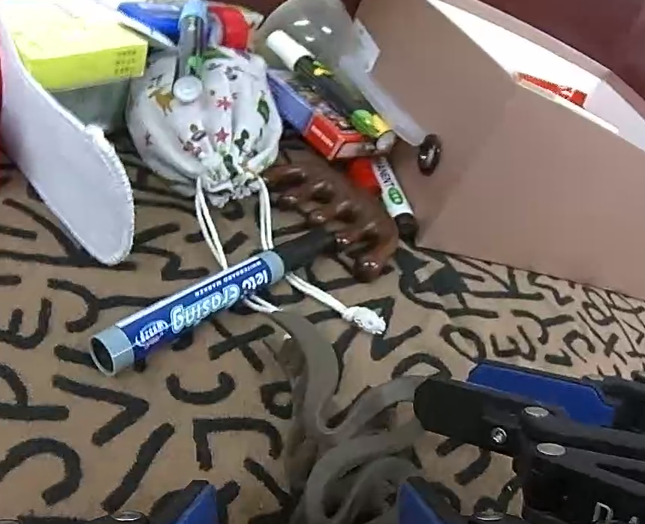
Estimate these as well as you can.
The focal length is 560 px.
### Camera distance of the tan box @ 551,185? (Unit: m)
About 0.313 meters.

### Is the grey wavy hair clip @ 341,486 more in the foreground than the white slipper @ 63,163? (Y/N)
Y.

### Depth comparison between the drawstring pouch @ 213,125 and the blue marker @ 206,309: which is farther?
The drawstring pouch.

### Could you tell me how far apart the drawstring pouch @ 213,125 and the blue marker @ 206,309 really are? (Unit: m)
About 0.104 meters.

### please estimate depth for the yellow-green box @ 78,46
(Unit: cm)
About 24.9 centimeters.

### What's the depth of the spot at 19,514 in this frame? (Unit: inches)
About 5.6 inches.

